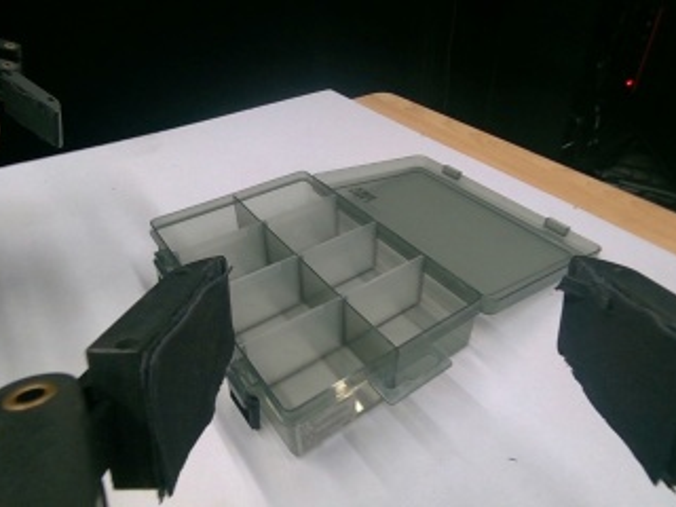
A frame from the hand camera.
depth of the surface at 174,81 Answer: 865 millimetres
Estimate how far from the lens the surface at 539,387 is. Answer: 257 millimetres
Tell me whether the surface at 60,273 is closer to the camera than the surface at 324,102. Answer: yes
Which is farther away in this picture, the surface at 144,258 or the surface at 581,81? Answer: the surface at 581,81
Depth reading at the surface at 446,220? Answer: 391 millimetres
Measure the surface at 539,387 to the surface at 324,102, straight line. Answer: 484 millimetres
